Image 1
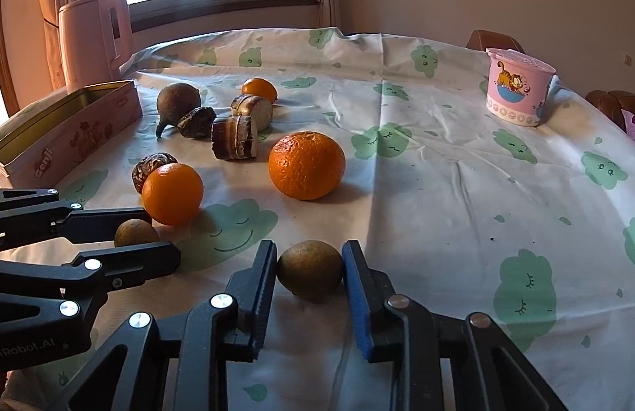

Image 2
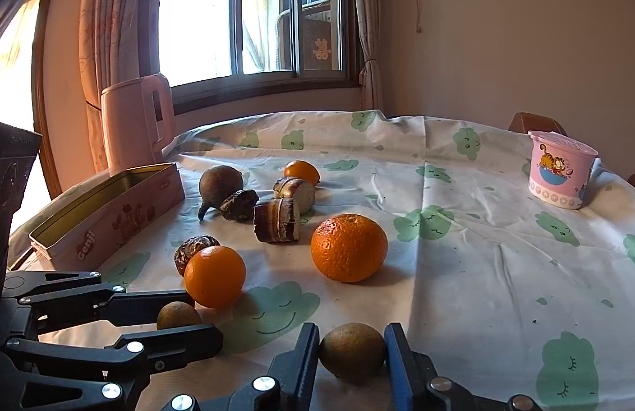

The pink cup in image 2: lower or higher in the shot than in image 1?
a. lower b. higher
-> a.
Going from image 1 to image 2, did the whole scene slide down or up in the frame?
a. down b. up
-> a.
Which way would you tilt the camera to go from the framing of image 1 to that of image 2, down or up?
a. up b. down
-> a.
